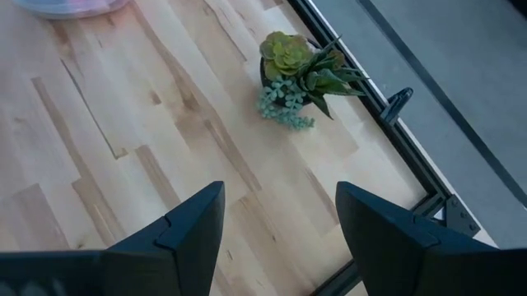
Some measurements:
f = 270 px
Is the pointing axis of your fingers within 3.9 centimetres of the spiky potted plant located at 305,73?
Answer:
No
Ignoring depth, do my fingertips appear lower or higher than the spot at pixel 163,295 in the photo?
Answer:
Higher
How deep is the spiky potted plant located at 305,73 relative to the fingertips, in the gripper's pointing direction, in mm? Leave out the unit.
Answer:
250
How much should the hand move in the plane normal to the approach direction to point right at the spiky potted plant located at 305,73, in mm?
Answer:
42 to the right / 26 up
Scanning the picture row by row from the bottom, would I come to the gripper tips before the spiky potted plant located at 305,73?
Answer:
Yes
